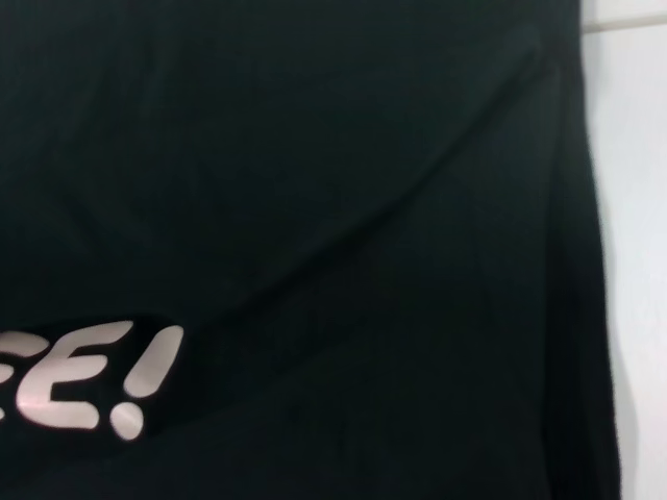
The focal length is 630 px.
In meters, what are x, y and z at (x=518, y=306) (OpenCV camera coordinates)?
(0.063, 0.019, 0.223)

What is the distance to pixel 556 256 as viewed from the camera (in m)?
0.230

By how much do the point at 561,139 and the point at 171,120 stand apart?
0.614ft

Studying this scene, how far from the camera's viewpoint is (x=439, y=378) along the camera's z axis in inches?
8.63

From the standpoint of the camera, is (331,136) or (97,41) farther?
(97,41)

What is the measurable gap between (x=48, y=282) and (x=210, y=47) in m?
0.146

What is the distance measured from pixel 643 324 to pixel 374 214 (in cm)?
10.5

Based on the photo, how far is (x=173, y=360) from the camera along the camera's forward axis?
248 mm

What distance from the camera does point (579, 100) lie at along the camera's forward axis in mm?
258

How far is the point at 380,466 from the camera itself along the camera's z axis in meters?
0.211

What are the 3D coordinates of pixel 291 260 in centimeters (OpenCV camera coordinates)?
(-2.0, 0.4, 25.8)

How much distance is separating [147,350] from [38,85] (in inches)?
8.09

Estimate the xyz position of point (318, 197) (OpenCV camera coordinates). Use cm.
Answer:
(-1.0, -2.3, 27.0)

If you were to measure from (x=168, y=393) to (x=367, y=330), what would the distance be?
8.2 centimetres

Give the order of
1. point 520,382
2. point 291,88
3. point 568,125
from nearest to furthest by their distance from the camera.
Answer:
point 520,382 → point 568,125 → point 291,88

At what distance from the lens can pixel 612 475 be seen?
0.630 ft

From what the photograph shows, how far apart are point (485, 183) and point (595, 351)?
0.256 ft

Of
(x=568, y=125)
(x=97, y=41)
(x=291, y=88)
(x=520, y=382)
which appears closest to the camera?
(x=520, y=382)

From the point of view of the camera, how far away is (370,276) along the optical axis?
247 mm

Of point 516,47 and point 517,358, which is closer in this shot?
point 517,358

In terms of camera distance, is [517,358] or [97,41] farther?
[97,41]

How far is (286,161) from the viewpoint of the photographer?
0.285 meters

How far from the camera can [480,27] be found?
288 millimetres
